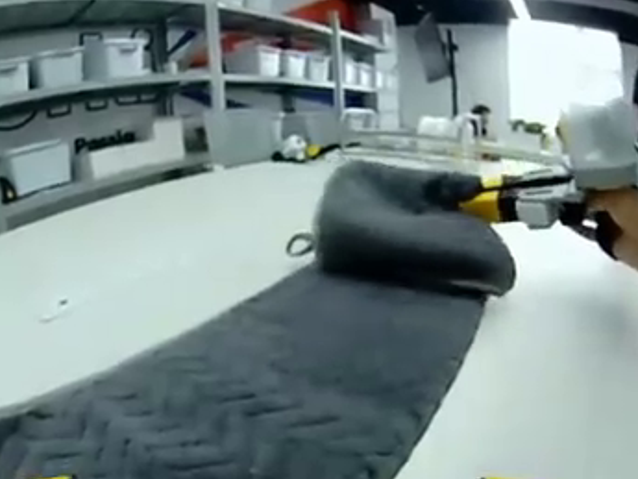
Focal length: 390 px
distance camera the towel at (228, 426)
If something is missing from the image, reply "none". Somewhere near 17.6 cm.
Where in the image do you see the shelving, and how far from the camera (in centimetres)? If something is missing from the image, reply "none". (163, 74), 211.2 cm
